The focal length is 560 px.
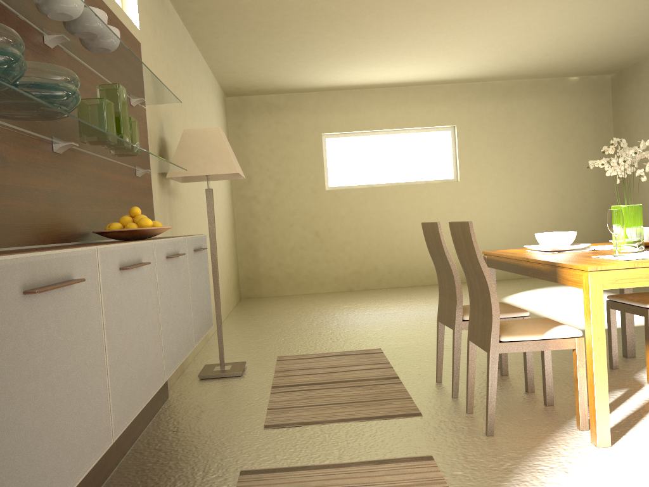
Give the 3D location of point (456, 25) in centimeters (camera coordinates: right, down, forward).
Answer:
(137, -225, 582)

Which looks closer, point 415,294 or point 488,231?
point 415,294

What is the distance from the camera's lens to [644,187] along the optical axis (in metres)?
7.85

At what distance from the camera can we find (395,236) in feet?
27.7

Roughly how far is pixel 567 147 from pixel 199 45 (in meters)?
5.67

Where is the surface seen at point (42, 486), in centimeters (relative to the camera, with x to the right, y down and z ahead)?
(-59, 51, 118)

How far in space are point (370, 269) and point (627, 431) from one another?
5.92 m

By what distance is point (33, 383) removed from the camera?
3.84ft

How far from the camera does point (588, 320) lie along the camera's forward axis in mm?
2444

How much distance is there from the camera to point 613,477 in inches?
85.3

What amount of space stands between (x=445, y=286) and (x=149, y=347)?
6.34 feet

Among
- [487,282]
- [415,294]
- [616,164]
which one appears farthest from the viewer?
[415,294]

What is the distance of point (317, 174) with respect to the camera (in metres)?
8.37

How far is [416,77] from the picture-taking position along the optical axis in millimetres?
7885

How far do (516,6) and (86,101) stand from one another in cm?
458

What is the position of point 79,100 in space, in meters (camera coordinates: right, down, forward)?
(-0.72, -0.42, 1.66)

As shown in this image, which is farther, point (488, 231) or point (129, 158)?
point (488, 231)

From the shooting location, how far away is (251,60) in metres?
6.54

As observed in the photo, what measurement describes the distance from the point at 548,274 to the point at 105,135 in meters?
2.14

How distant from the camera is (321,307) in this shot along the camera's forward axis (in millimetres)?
7068

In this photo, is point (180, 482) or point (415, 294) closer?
point (180, 482)

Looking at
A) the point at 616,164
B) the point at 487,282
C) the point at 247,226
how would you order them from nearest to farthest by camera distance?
the point at 487,282, the point at 616,164, the point at 247,226

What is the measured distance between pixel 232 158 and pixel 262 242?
4.51 metres
